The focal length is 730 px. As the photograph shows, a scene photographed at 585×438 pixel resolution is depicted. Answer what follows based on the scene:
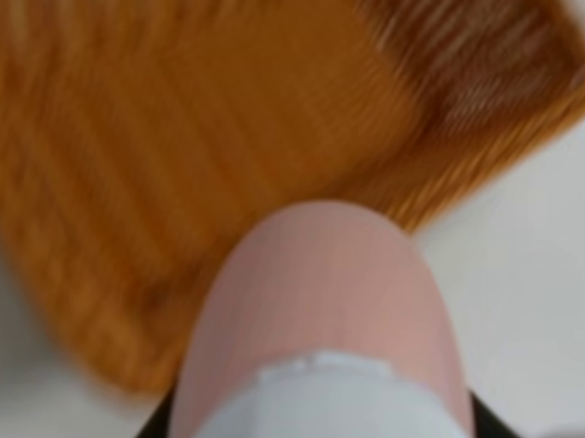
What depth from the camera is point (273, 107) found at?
1.254 feet

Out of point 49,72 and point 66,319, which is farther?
point 49,72

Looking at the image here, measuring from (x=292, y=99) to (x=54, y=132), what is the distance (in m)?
0.127

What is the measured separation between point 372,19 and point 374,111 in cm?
6.1

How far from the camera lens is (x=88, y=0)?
33.3cm

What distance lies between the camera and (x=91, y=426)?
11.51 inches

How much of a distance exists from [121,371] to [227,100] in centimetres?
17.8

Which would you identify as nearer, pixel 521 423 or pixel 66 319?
pixel 66 319

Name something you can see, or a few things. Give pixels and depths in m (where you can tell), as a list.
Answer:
- basket (193,102): 0.362 m
- pink tube (318,283)

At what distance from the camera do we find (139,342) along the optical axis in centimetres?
24.1

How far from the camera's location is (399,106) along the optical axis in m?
0.419

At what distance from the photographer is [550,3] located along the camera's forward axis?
36.7cm

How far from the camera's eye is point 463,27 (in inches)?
15.82

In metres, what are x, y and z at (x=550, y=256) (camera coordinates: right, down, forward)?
(0.153, 0.022, 0.436)

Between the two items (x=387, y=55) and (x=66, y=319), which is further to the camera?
(x=387, y=55)

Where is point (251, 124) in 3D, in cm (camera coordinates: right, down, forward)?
(-2.1, -4.9, 37.2)

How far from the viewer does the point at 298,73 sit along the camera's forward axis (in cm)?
39.7

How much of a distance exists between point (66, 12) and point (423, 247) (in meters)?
0.215
